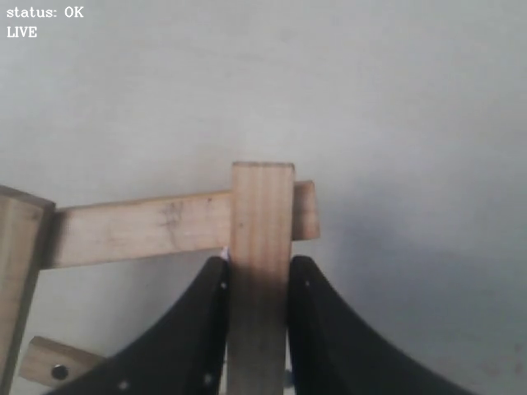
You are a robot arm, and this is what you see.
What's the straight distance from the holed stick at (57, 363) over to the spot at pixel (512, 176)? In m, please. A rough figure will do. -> 0.23 metres.
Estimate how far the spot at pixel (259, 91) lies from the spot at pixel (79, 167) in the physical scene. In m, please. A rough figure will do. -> 0.09 metres.
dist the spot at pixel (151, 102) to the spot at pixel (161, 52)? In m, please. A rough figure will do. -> 0.02 metres.
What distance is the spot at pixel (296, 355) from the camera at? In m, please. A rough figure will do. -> 0.07 metres.
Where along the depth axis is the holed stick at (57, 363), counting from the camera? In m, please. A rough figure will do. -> 0.19 metres.
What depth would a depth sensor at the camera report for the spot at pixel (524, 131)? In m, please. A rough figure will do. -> 0.20 metres.
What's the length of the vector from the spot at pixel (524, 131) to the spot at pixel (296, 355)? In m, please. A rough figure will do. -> 0.18 metres.
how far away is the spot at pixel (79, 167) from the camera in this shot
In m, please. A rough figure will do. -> 0.18 metres.
